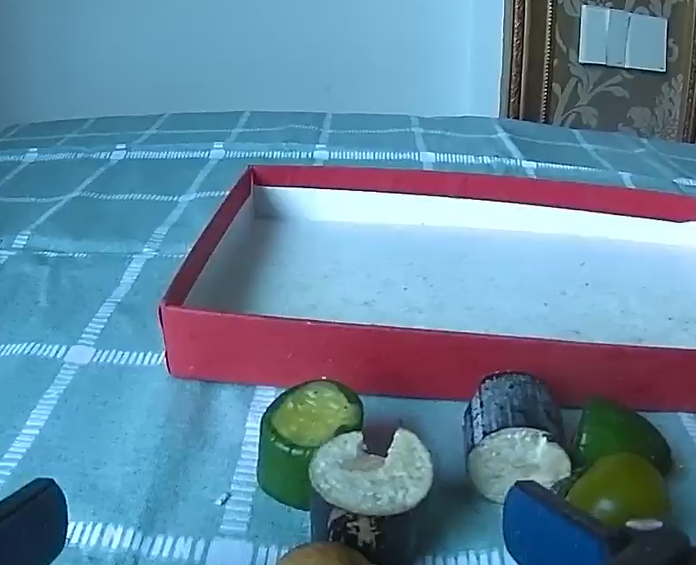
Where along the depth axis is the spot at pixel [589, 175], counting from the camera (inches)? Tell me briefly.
From where the picture was taken, the spot at pixel [589, 175] is about 21.6 in away.

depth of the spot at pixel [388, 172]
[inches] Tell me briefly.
The estimated depth of the spot at pixel [388, 172] from the camera is 16.0 in.

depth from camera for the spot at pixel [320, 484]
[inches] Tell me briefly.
Along the camera's viewing axis, the spot at pixel [320, 484] is 6.8 in out.

